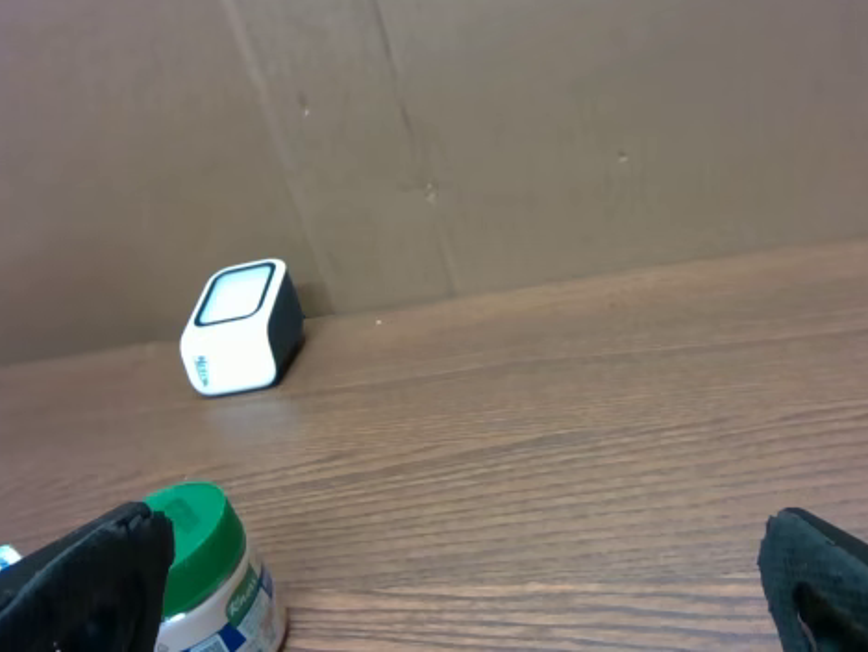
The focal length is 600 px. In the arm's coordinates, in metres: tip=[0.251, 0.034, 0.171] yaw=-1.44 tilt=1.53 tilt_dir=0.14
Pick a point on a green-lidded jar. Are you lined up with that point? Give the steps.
Green-lidded jar: at (221, 614)
Where the gripper would land, going straight down: below the picture
Gap right in the picture: about -0.148 m
Gap up in the picture: about 0.106 m
Picture right, in the arm's axes = (cos(yaw), sin(yaw)) = (cos(-1.44), sin(-1.44)) = (0.130, -0.991)
Picture up, in the arm's axes = (-sin(yaw), cos(yaw)) = (0.991, 0.130)
Move = gap right * picture right + gap up * picture up = -0.148 * (0.130, -0.991) + 0.106 * (0.991, 0.130) = (0.086, 0.160) m
New position = tip + move = (0.251, 0.034) + (0.086, 0.160) = (0.337, 0.194) m
Length of the move = sqrt(0.086^2 + 0.160^2) = 0.182 m
Lined up (within 0.02 m)? 0.182 >= 0.02, so no
